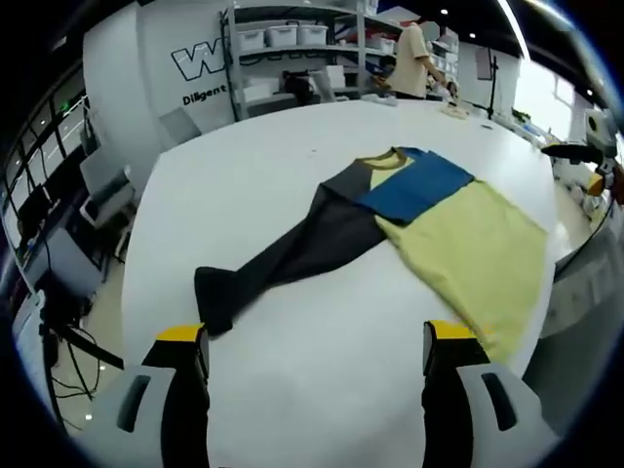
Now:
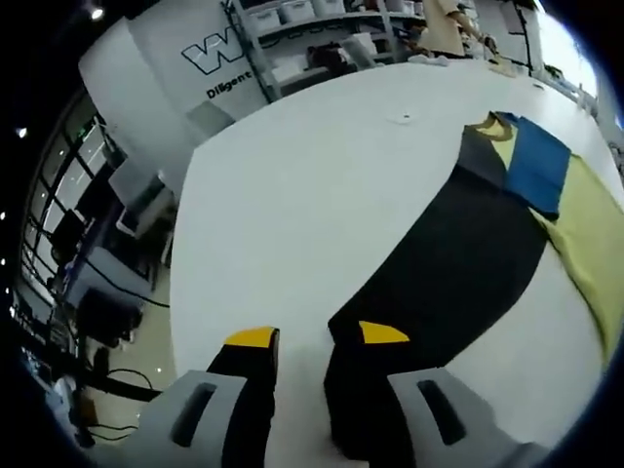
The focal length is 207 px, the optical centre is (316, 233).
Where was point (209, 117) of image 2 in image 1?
[179, 125]
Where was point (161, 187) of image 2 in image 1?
[125, 183]
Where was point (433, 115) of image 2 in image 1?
[337, 150]
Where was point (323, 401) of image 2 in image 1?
[196, 310]
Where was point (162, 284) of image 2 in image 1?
[113, 277]
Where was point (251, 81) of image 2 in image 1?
[224, 95]
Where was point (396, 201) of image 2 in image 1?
[270, 207]
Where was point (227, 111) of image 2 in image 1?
[196, 122]
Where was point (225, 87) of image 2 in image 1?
[200, 96]
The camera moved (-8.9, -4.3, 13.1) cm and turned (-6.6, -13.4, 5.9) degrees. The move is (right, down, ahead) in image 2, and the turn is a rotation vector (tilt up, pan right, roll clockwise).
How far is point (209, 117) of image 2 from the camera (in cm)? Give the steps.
In image 1: (179, 125)
Lens distortion: too large to triangulate
Depth by eye: about 133.9 cm
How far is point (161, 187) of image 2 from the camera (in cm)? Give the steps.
In image 1: (125, 183)
Lens distortion: too large to triangulate
Depth by eye: about 132.3 cm
